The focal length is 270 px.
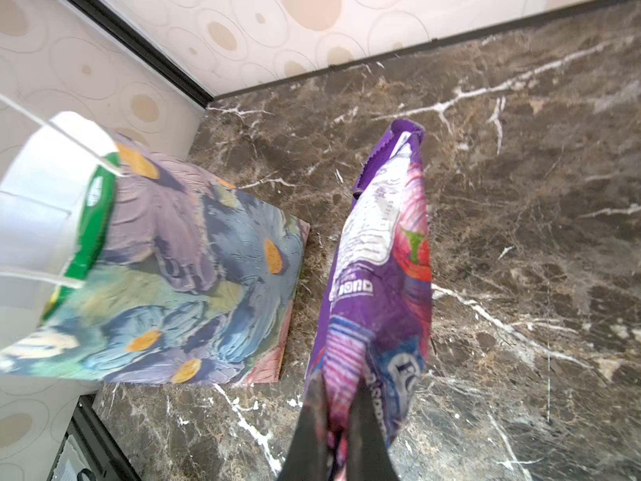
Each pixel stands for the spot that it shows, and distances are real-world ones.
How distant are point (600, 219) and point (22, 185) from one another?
1.727 feet

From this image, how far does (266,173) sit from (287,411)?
0.361 m

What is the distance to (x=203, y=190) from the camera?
225 millimetres

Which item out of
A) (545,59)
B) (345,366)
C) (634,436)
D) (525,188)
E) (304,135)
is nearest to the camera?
(345,366)

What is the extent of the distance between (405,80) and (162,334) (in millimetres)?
413

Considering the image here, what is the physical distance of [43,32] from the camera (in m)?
0.532

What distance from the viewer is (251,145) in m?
0.554

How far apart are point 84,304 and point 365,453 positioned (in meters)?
0.158

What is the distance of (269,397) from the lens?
363mm

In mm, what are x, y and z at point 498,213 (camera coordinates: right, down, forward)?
(187, -27, 269)

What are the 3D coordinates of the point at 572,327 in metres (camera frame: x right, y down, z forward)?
(0.214, 0.069, 0.214)

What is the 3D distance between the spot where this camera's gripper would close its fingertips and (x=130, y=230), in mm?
138

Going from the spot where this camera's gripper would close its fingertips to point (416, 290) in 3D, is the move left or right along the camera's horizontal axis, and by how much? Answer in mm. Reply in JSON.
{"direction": "right", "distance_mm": 31}

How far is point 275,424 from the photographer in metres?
0.348

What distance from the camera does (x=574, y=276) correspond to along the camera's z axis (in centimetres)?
22.2

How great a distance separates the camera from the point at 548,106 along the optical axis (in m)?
0.270

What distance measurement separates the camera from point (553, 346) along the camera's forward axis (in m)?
0.218

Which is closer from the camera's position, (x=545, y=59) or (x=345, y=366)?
(x=345, y=366)

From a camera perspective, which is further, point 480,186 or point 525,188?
point 480,186

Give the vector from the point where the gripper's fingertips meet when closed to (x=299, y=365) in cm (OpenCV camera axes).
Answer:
(-3.1, 10.1, 25.7)

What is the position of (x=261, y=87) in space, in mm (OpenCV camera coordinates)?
(-128, -317, 602)

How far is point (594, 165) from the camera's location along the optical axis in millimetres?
235

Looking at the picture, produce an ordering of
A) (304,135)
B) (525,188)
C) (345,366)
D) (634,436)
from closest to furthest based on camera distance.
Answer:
(345,366) → (634,436) → (525,188) → (304,135)

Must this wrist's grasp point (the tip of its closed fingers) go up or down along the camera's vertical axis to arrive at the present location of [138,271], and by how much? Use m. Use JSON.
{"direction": "up", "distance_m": 0.033}

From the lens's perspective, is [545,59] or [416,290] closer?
[416,290]

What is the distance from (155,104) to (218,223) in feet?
2.092

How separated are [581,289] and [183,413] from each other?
0.544 m
